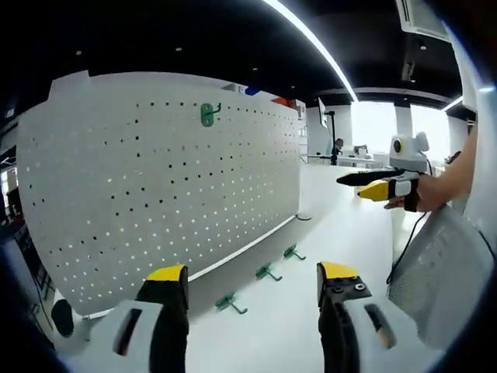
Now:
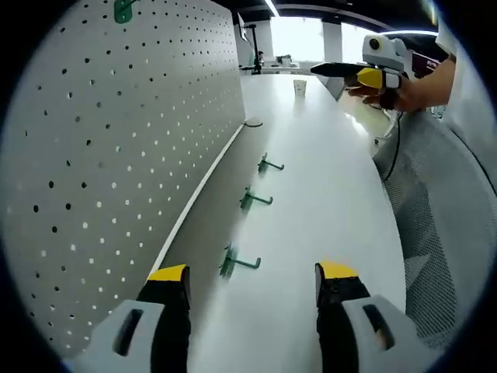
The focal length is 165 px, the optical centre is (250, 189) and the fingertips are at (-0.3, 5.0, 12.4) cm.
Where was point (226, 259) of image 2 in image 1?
[225, 299]
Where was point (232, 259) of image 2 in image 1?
[229, 302]
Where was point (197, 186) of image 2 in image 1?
[233, 252]
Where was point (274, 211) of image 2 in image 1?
[279, 287]
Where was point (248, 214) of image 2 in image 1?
[258, 282]
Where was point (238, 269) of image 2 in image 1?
[229, 309]
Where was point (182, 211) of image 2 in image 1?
[215, 263]
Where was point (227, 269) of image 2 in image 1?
[223, 306]
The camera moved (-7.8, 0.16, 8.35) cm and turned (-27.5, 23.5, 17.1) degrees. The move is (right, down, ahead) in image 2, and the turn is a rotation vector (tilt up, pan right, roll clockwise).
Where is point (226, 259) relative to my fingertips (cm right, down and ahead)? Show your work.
Match in image 1: (225, 299)
Lens distortion: too large to triangulate
Depth ~ 18.4 cm
Right of the camera ~ -2.9 cm
Down from the camera ~ 8.4 cm
Offset = (right, down, depth) - fingertips = (-2.9, 8.4, 18.4) - (-0.3, 5.0, 12.4) = (-2.6, 3.4, 6.0) cm
Would the fingertips close on that exact spot? no
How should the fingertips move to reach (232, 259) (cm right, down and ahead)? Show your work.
Match in image 1: (229, 302)
Lens distortion: too large to triangulate
Depth ~ 18.7 cm
Right of the camera ~ -2.2 cm
Down from the camera ~ 8.5 cm
Offset = (right, down, depth) - fingertips = (-2.2, 8.5, 18.7) - (-0.3, 5.0, 12.4) = (-1.9, 3.5, 6.3) cm
Would the fingertips close on that exact spot? no
